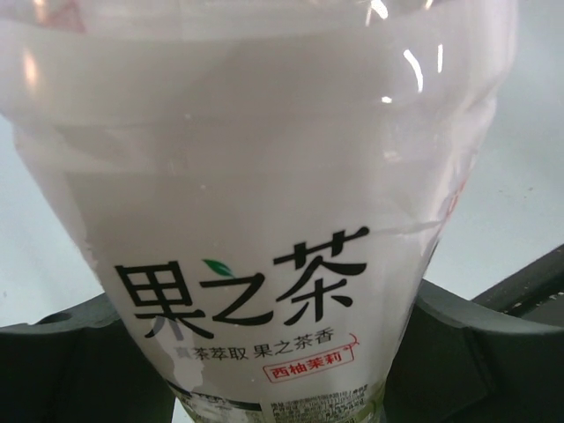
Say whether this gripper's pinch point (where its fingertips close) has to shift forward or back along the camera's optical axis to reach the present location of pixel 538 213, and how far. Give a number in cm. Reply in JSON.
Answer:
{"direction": "forward", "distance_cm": 16.6}

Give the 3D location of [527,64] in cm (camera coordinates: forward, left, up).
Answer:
(32.1, -22.8, 14.1)

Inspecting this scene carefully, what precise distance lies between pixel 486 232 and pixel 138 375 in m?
0.332

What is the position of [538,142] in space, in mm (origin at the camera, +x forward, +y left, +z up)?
(317, -235, 67)

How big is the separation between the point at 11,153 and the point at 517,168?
64.2 centimetres

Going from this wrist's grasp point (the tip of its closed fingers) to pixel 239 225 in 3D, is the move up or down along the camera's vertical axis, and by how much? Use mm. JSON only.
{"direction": "up", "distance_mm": 16}

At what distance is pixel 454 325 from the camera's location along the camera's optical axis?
68 millimetres

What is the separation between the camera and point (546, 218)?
314 millimetres

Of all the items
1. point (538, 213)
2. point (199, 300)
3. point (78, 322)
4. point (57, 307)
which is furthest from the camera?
point (57, 307)

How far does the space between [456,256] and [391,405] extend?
0.265m

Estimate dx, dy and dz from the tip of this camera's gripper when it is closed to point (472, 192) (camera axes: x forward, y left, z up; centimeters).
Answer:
(18.1, -18.3, 3.9)

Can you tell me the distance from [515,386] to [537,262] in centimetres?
32.6

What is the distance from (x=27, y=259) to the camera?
0.482 metres

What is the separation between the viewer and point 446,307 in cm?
8.2

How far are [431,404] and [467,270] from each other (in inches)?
11.37

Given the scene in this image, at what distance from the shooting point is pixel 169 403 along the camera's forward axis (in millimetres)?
108

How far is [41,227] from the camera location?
0.476 m

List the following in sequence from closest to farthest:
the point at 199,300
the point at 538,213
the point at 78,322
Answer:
the point at 199,300 → the point at 78,322 → the point at 538,213

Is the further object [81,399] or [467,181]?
[467,181]

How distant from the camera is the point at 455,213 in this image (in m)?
0.334

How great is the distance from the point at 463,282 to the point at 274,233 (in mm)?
337

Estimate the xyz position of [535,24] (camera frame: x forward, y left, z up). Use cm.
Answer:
(32.0, -23.5, 17.8)

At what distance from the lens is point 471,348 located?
0.199ft

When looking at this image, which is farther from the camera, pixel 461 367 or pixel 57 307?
pixel 57 307

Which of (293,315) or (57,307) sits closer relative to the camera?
(293,315)

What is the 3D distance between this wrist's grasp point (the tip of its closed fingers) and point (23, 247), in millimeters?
500

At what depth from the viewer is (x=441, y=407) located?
0.248 feet
